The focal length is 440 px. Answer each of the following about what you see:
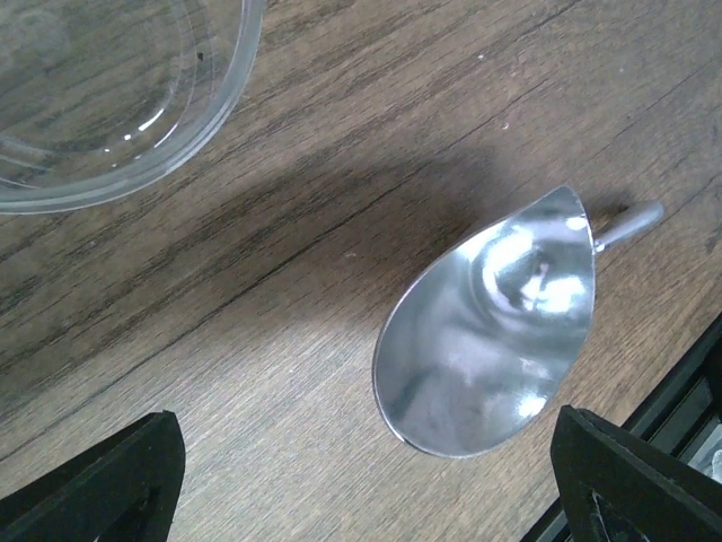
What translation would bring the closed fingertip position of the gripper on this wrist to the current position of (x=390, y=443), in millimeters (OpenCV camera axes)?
(9, 31, 76)

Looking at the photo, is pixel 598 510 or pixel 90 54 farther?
pixel 90 54

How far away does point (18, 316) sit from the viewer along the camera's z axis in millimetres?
116

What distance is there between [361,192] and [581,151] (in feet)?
0.359

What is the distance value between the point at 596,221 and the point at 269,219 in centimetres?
15.2

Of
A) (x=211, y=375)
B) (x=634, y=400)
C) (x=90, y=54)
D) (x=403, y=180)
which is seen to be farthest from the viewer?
(x=634, y=400)

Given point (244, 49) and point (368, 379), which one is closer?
point (244, 49)

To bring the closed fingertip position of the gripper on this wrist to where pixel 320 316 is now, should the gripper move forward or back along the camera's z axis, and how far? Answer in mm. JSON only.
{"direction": "forward", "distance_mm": 57}

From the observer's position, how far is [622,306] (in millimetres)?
220

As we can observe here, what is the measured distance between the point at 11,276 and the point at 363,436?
0.398ft

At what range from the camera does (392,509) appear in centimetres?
17.6

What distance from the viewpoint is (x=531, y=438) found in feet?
0.670

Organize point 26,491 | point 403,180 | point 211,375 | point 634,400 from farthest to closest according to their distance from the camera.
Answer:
point 634,400 > point 403,180 > point 211,375 > point 26,491

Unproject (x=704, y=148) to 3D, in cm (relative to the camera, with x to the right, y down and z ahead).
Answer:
(18.1, -6.7, 23.3)

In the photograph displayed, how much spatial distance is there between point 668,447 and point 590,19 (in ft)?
0.759

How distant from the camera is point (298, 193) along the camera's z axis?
0.144 m

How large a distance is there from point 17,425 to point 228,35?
0.124 m

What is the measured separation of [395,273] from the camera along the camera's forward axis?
0.163m

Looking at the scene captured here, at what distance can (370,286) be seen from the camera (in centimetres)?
15.9

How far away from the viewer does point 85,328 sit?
0.123m

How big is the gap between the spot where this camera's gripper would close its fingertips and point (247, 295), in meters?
0.066

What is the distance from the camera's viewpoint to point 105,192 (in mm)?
121

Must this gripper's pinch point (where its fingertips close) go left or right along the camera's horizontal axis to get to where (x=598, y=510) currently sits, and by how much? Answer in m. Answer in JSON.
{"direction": "right", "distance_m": 0.042}

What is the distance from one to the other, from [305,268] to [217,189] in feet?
0.122

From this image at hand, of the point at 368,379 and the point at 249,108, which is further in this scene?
the point at 368,379

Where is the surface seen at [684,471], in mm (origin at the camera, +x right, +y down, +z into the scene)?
(46, 29, 63)

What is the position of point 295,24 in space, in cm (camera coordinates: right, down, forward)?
(-2.2, -7.8, 13.7)
